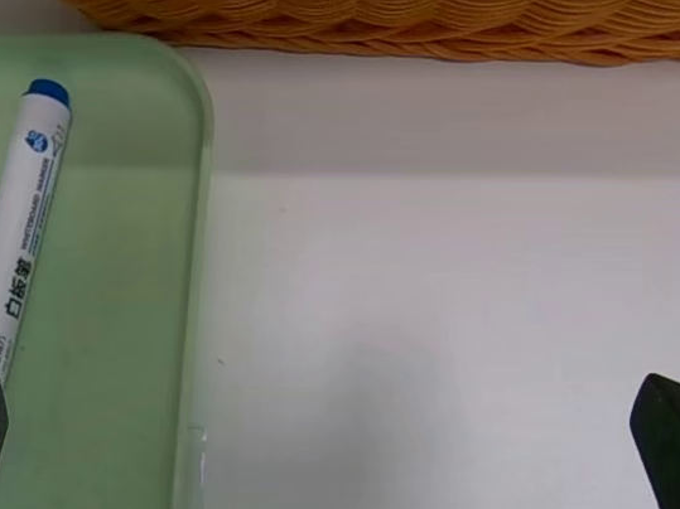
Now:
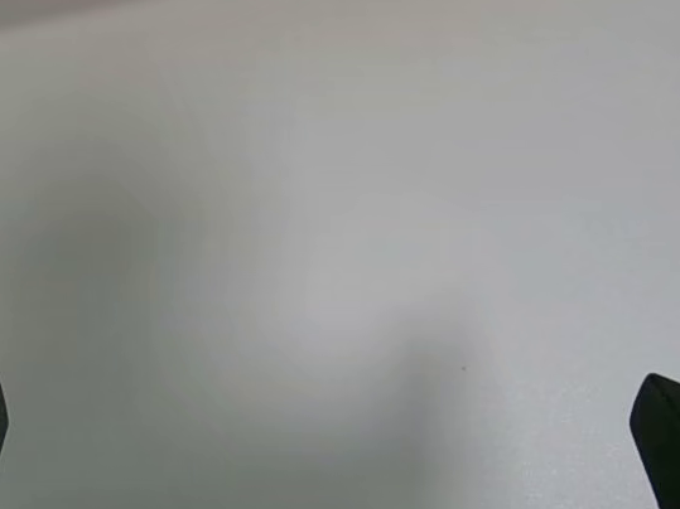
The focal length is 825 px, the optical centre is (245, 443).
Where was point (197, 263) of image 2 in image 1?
[477, 415]
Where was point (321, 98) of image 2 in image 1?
[608, 294]
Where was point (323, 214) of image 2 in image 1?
[596, 396]
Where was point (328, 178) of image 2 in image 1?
[605, 365]
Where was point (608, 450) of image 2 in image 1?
out of view
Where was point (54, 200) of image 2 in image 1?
[357, 332]
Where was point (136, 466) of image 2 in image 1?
out of view
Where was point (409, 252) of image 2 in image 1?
hidden
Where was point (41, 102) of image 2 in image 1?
[357, 244]
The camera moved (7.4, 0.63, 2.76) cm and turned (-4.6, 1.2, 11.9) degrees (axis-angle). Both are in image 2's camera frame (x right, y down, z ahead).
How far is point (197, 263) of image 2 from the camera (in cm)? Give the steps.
In image 1: (477, 415)
Lens distortion: small
Corrected for the turn = (477, 415) rotated by (4.6, -1.2, -11.9) degrees = (443, 303)
Shift in x = 443 - 197 = 246 px
Pixels from centre = 443 - 245 = 198 px
Depth = (focal length * move right - pixels from centre * move ahead) / shift = (825 * 7.4 - 198 * 2.76) / 246 = (6105 - 546.48) / 246 = 5558.52 / 246 = 22.6 cm
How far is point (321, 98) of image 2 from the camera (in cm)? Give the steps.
In image 1: (608, 294)
Lens distortion: small
Corrected for the turn = (608, 294) rotated by (4.6, -1.2, -11.9) degrees = (549, 155)
Shift in x = 549 - 321 = 228 px
Pixels from centre = 549 - 245 = 304 px
Depth = (focal length * move right - pixels from centre * move ahead) / shift = (825 * 7.4 - 304 * 2.76) / 228 = (6105 - 839.04) / 228 = 5265.96 / 228 = 23.1 cm
